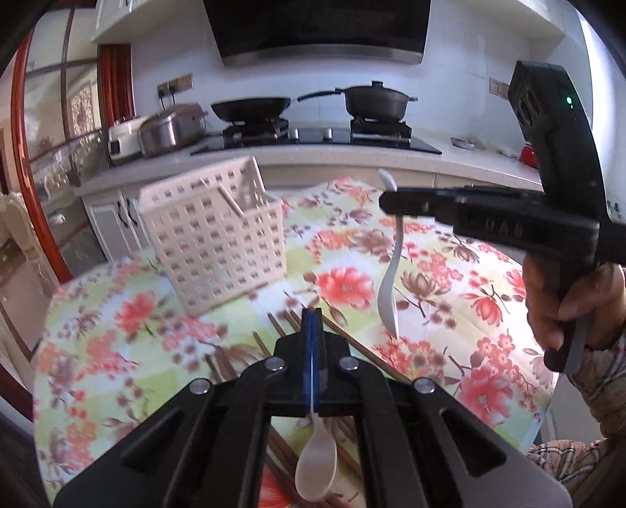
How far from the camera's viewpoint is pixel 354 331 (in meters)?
0.25

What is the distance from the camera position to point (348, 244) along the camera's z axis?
38.4 centimetres

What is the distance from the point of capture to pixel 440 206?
0.417ft

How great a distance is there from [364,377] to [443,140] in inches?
46.73

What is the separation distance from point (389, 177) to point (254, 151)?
53.2 cm

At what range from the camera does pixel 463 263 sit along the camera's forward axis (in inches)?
13.26

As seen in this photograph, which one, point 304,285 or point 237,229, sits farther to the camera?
point 304,285

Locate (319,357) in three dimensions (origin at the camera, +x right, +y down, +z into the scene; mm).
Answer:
(3, 39, 90)

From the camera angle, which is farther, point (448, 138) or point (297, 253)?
point (448, 138)

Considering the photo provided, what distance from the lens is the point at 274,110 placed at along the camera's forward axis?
2.397ft

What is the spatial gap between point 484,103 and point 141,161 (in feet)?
5.61

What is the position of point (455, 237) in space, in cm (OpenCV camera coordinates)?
(27.0, -3.7, 39.7)

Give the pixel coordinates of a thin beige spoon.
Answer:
[316, 475]

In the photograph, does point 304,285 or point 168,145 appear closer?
point 304,285

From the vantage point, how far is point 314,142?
63.6cm

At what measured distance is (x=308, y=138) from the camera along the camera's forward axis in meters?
0.69

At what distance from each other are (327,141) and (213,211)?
53.0 cm

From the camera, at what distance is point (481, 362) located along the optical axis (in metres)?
0.20
